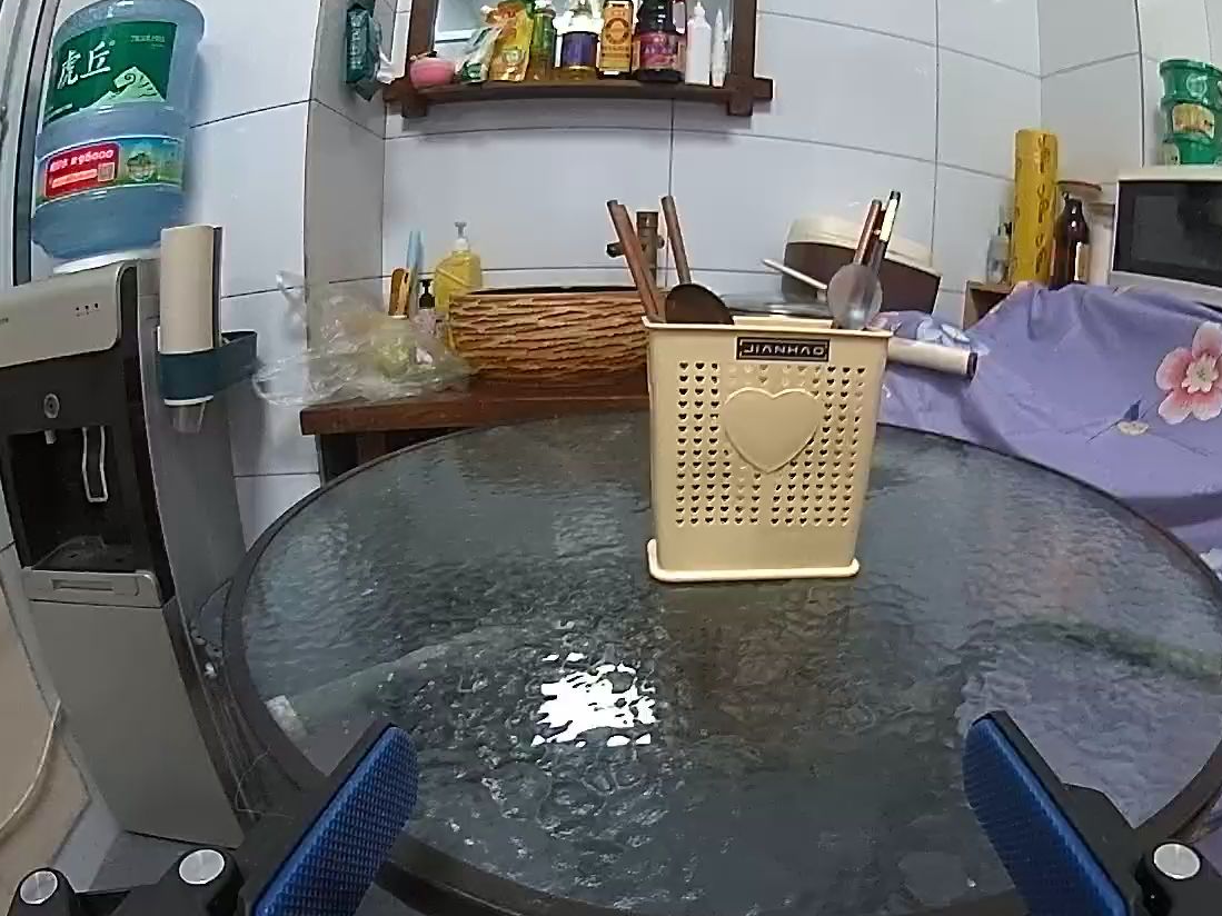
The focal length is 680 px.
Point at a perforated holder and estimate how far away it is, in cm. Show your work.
Position in the image: (764, 446)
Opposite edges: (651, 450), (871, 449)
Apparent size = √((871 − 651)² + (450 − 449)²) = 220 px
Real size ≈ 13.2 cm
Distance from the camera = focal length × real size ÷ apparent size = 680 × 13.2 ÷ 220 = 40.8 cm
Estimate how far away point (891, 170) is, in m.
1.31
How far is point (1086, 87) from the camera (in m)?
1.10
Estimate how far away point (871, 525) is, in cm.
52.7
